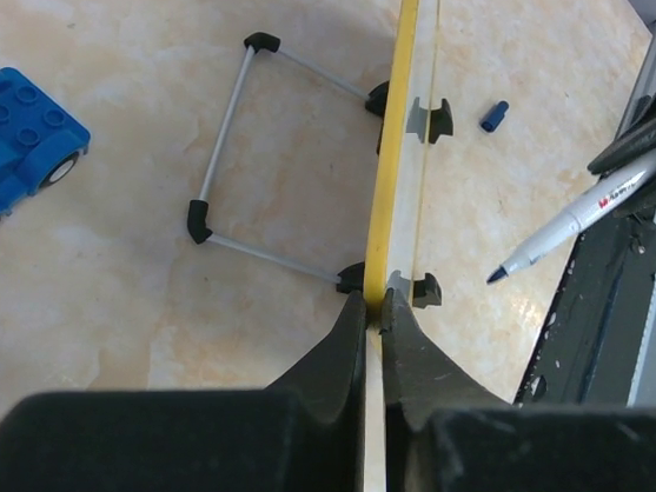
### Determine whether point (552, 277) is positioned at a distance of less than 0.3 metres from the camera. Write 1 for yes and 0 for no.
0

### What's the camera's distance to point (342, 338)? Tell me briefly.
Somewhere near 0.11 metres.

### Distance of point (59, 206) from the lens? Tell me briefly.
Somewhere near 0.28 metres.

### Estimate depth: point (42, 221). Tell me briefly.
Point (42, 221) sits about 0.27 metres away.

### What is the direct line distance between point (243, 111) and point (342, 338)? Tell me briefly.
Roughly 0.27 metres in a straight line.

